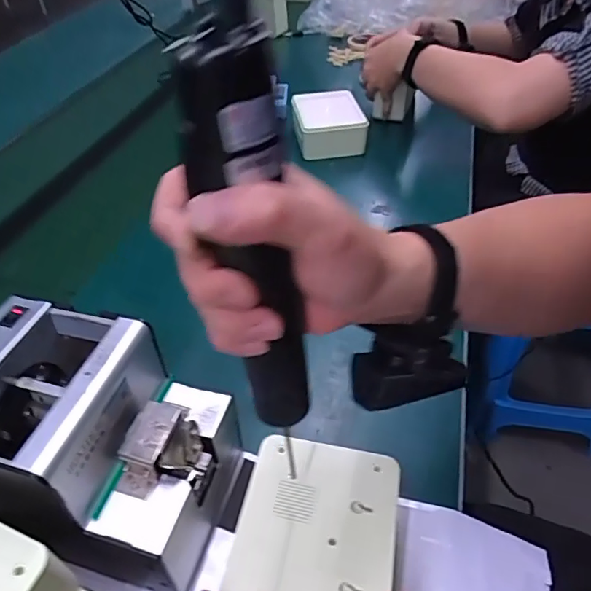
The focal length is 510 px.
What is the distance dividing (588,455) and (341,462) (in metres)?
1.090

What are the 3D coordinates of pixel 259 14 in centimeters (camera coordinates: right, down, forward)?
(-9.7, -73.6, 131.9)

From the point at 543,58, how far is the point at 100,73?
109.1 centimetres

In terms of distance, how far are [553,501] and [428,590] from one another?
106.8cm

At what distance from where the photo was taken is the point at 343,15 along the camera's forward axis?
122.3 centimetres

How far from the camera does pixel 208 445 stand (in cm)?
36.2

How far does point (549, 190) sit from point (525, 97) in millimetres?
344

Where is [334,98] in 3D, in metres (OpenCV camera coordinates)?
(0.062, -0.327, 0.847)

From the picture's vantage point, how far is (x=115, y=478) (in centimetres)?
33.3

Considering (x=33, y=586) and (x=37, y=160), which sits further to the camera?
(x=37, y=160)

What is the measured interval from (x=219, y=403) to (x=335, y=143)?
548 millimetres

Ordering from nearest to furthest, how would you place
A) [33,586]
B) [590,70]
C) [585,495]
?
[33,586], [590,70], [585,495]

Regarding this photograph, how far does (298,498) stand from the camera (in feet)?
1.151

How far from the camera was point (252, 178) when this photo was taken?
0.197m

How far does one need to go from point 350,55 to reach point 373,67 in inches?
14.17

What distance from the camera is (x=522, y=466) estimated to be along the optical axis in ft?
4.089

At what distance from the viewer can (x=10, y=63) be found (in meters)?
1.300

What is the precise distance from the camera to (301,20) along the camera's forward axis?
1.246 meters

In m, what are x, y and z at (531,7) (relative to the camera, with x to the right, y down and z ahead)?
(0.394, -0.485, 0.882)

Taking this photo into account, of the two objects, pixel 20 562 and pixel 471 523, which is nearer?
pixel 20 562

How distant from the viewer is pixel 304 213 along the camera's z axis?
199 mm

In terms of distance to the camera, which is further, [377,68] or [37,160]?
[37,160]

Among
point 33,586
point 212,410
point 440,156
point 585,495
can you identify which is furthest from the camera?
point 585,495
